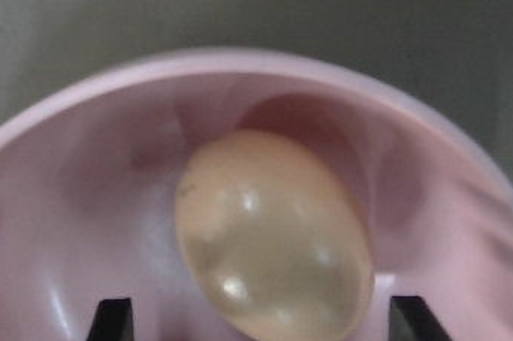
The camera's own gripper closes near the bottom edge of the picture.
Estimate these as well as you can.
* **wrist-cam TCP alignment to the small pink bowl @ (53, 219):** 4.9 cm left, 2.4 cm up
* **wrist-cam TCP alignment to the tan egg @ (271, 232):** 0.2 cm right, 2.6 cm up
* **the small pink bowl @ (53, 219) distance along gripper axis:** 1.0 cm
